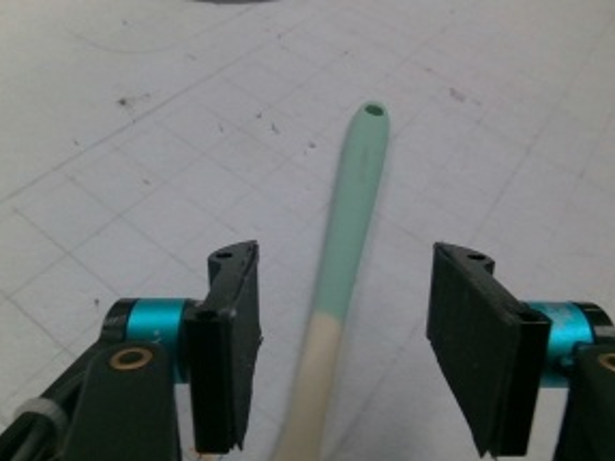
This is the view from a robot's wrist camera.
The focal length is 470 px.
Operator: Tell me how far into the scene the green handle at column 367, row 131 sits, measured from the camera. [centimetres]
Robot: 18.4 cm
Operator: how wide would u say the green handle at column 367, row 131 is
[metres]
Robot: 0.013 m
